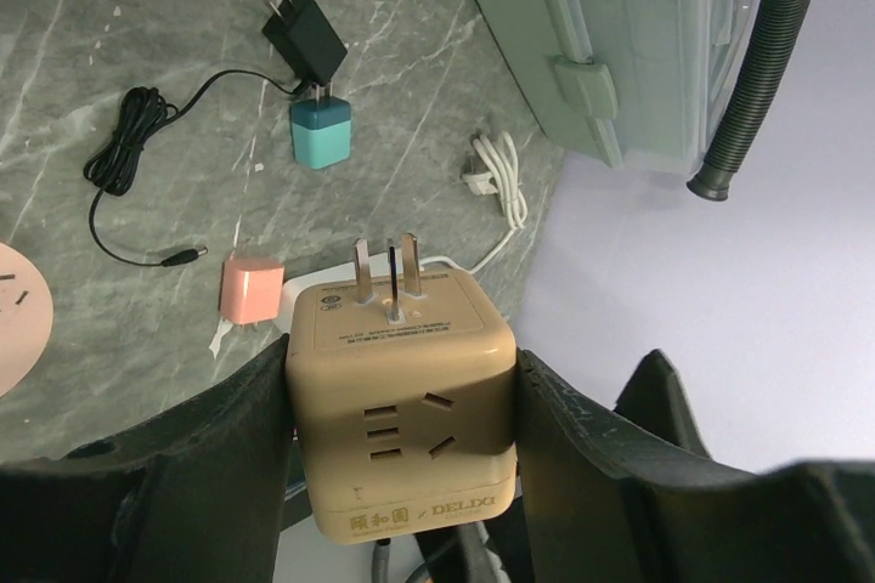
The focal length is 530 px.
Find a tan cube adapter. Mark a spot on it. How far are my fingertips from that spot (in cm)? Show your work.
Where the fingertips would meet: pixel (411, 356), depth ≈ 14.9 cm
Tan cube adapter: pixel (400, 355), depth ≈ 12.2 cm
Ahead = object depth - fingertip depth = 12.2 - 14.9 = -2.7 cm
Right of the fingertips ≈ -0.1 cm
Down from the fingertips ≈ -0.3 cm
Straight-line distance = √(ahead² + right² + down²) = √((-2.7)² + (-0.1)² + (-0.3)²) = 2.7 cm
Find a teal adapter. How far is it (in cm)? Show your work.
Location: (321, 115)
Edge pixels: (320, 98), (320, 168)
Size in the image = 168 - 98 = 70 px
Physical size ≈ 5.0 cm
Distance = focal length × physical size / size in the image = 530 × 5.0 / 70 = 37.9 cm
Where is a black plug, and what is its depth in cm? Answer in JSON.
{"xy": [303, 37], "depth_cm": 34.8}
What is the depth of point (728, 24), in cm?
53.3
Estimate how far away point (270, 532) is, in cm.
10.5
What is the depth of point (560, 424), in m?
0.091
